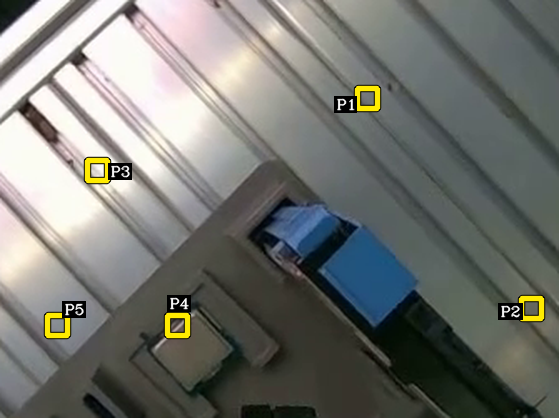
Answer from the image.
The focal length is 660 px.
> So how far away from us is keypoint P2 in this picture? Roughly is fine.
About 39 cm
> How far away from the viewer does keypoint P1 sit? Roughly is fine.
About 38 cm
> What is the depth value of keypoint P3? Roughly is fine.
About 36 cm
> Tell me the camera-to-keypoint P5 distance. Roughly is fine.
About 36 cm
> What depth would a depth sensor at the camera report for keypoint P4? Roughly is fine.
About 35 cm
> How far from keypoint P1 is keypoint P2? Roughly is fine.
About 15 cm
